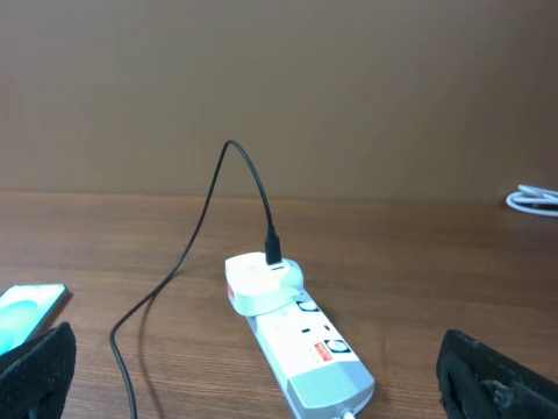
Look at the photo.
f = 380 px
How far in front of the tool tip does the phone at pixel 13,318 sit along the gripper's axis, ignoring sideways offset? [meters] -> 0.220
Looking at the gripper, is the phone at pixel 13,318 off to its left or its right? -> left
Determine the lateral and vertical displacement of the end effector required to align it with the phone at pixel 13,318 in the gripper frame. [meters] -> left: 0.244 / down: 0.183
